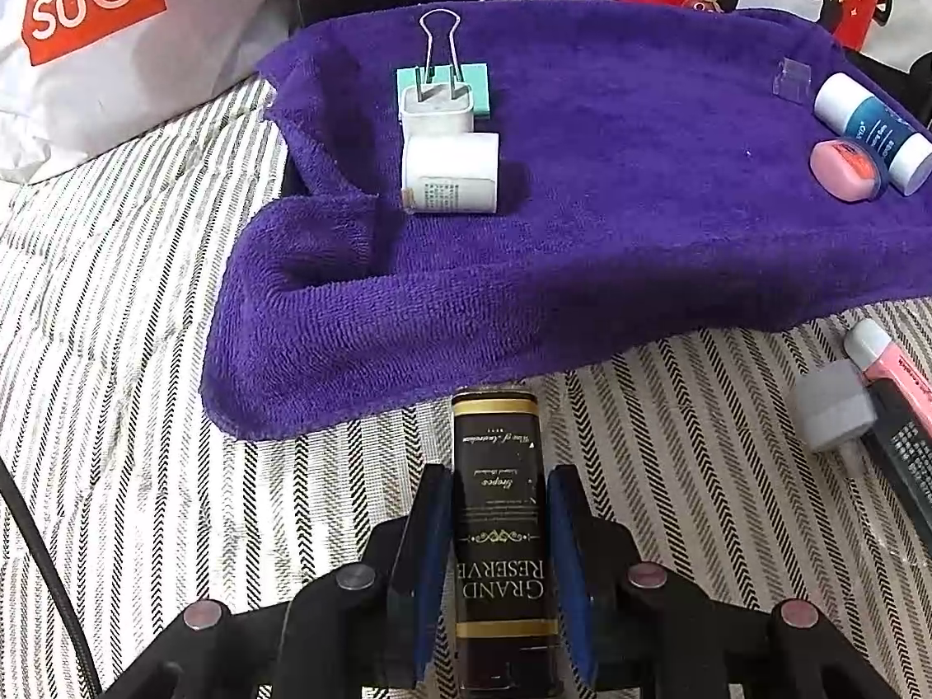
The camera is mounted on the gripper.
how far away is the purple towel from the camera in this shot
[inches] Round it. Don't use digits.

seven inches

